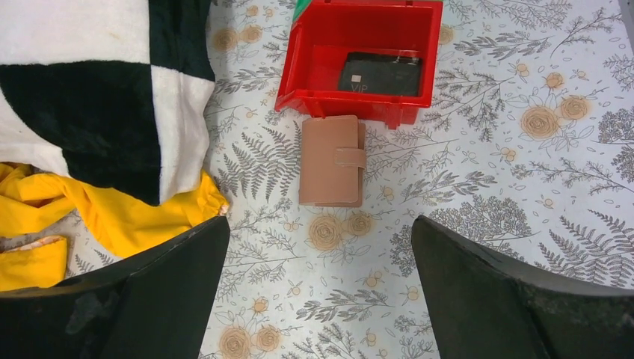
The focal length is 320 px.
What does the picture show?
Two dark gripper fingers are over a floral-patterned surface with a red bin holding a dark item, a tan wallet-like case, and black-and-white and yellow fabric.
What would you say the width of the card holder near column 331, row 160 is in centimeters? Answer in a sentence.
It's about 7.7 cm across.
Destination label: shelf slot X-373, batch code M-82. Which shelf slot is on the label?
X-373
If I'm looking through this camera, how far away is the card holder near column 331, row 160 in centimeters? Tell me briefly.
Depth: 37.7 cm.
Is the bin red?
Yes, it's red.
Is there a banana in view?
No, there isn't.
